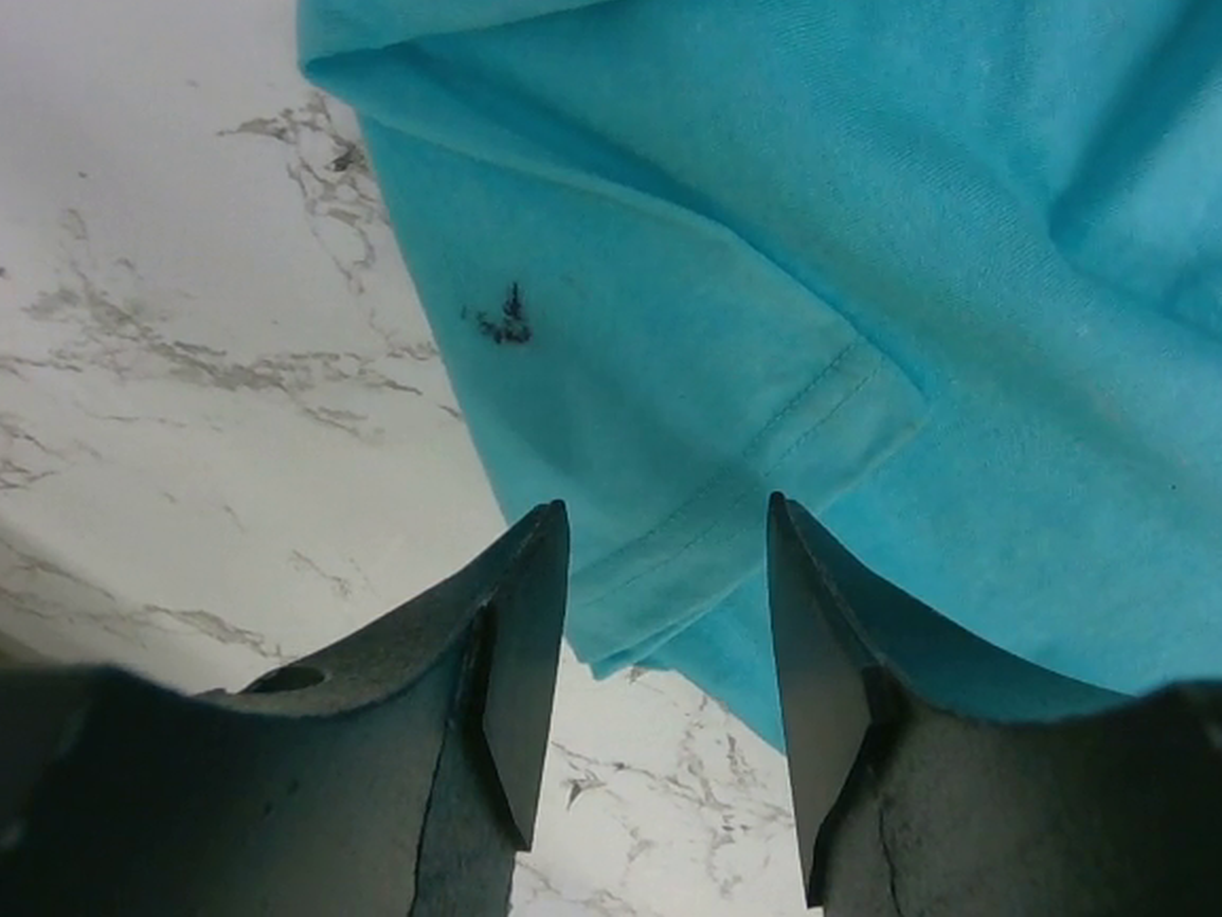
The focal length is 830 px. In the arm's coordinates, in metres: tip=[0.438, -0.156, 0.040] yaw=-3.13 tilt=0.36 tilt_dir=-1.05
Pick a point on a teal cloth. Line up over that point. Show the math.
Teal cloth: pixel (918, 217)
Going straight down, the gripper lands at: (678, 466)
Error right in the image ≈ 0.038 m
Error up in the image ≈ 0.053 m
Image right, in the arm's axes = (cos(yaw), sin(yaw)) = (cos(-3.13), sin(-3.13)) = (-1.000, -0.012)
Image up, in the arm's axes = (-sin(yaw), cos(yaw)) = (0.012, -1.000)
Move = error right × image right + error up × image up = 0.038 × (-1.000, -0.012) + 0.053 × (0.012, -1.000) = (-0.037, -0.053) m
Goal = tip + move = (0.438, -0.156) + (-0.037, -0.053) = (0.401, -0.209) m
Distance to move = √((-0.037)² + (-0.053)²) = 0.065 m
Lined up before moving (within 0.02 m)? 0.065 ≥ 0.02, so no
